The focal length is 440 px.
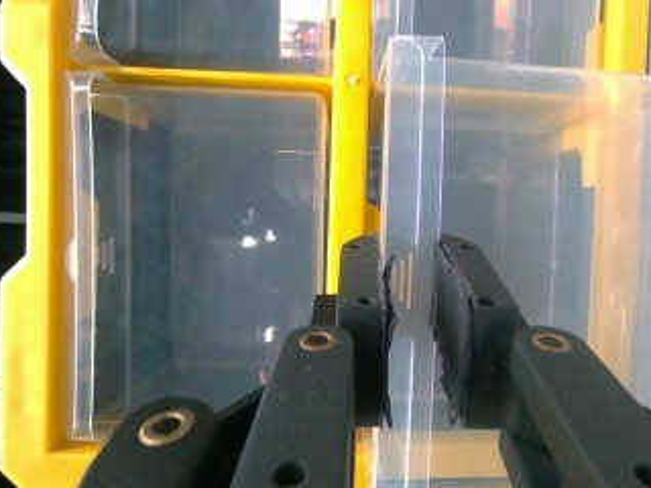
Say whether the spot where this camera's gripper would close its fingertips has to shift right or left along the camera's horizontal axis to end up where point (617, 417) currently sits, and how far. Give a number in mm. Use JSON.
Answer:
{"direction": "right", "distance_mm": 17}

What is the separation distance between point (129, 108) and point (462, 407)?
0.14 metres

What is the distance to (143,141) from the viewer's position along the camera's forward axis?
0.534 ft

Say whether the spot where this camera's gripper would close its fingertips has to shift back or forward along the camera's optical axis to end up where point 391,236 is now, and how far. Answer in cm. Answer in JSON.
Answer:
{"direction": "back", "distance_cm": 2.2}

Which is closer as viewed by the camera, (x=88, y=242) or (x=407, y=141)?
(x=407, y=141)

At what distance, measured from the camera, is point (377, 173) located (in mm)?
148

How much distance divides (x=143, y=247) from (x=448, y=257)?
0.12 meters

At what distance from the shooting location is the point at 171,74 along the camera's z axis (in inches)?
5.76

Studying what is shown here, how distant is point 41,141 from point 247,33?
72 millimetres

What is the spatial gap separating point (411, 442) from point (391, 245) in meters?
0.04

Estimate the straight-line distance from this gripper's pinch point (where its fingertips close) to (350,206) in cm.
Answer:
4.2

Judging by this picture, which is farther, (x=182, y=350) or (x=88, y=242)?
(x=182, y=350)

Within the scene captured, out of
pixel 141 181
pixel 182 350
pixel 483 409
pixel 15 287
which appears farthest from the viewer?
pixel 182 350

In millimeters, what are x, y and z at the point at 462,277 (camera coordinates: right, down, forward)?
(26, 6, 81)

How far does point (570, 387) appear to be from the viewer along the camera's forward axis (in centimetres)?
5.9

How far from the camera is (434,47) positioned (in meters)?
0.09

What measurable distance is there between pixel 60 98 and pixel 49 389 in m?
0.09

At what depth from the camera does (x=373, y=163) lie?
14.8 centimetres

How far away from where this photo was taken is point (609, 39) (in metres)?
0.14

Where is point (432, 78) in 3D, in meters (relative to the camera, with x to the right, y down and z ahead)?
(0.021, -0.033, 0.086)

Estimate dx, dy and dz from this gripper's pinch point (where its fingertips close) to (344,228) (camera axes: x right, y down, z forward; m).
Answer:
(-0.014, -0.013, 0.035)

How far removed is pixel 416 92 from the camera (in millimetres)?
87

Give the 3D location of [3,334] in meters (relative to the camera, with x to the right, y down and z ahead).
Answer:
(-0.097, 0.027, 0.143)

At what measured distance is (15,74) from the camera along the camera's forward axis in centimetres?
14.3

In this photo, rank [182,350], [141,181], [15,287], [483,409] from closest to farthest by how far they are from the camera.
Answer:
[483,409]
[15,287]
[141,181]
[182,350]

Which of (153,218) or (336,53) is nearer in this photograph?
(336,53)
